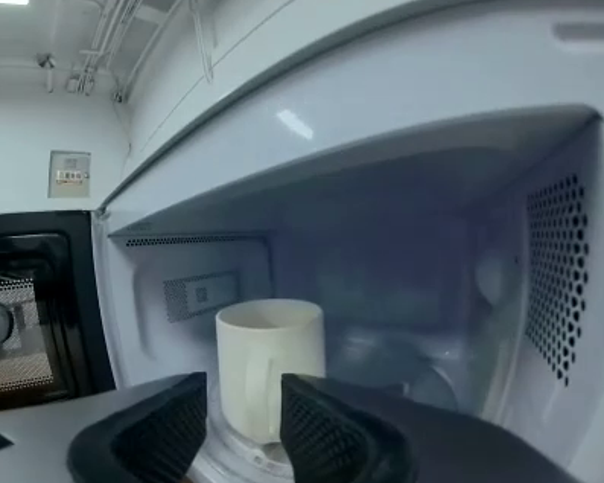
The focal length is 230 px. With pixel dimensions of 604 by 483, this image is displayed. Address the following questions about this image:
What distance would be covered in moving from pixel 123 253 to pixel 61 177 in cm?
275.6

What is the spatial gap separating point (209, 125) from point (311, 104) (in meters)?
0.045

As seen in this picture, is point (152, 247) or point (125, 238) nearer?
point (125, 238)

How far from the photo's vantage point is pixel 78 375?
135mm

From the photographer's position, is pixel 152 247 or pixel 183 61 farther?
pixel 183 61

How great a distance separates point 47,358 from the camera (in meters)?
0.116

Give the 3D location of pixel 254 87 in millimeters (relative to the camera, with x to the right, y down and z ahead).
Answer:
(-13, -52, 69)

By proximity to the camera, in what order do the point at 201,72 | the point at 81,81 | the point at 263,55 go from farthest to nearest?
the point at 81,81 → the point at 201,72 → the point at 263,55

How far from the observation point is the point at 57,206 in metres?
1.504

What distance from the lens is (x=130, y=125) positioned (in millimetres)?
2122

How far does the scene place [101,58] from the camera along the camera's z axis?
4.665 ft

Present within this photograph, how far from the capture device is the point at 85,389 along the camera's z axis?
0.138 meters

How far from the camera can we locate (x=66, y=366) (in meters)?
0.127

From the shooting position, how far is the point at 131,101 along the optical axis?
206.9cm

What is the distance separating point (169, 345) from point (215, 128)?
0.239m

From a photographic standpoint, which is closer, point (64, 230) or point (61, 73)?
point (64, 230)

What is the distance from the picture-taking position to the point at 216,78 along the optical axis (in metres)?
1.194

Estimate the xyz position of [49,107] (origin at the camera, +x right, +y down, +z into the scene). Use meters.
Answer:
(-2.609, -1.581, 1.358)

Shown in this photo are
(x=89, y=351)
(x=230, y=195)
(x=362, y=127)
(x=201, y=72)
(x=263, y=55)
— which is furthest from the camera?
(x=201, y=72)

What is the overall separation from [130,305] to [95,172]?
9.172 feet

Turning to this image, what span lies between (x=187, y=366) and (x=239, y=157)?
0.261 m

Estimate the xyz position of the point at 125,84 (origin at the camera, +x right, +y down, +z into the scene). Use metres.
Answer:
(-1.931, -1.920, 1.895)

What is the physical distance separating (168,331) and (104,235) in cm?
12.7
